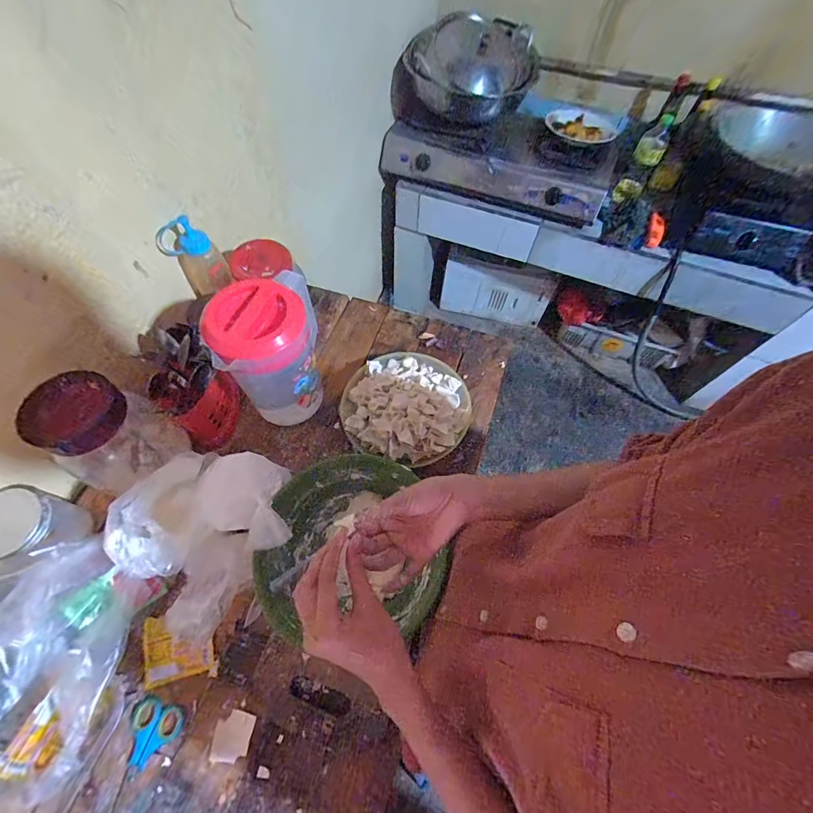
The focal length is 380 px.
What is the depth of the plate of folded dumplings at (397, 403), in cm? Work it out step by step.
Opposite edges: (338, 410), (473, 410)
Actual size ≈ 22.9 cm
Apparent size = 473 − 338 = 135 px
Distance = focal length × actual size ÷ apparent size = 380 × 22.9 ÷ 135 = 64.5 cm
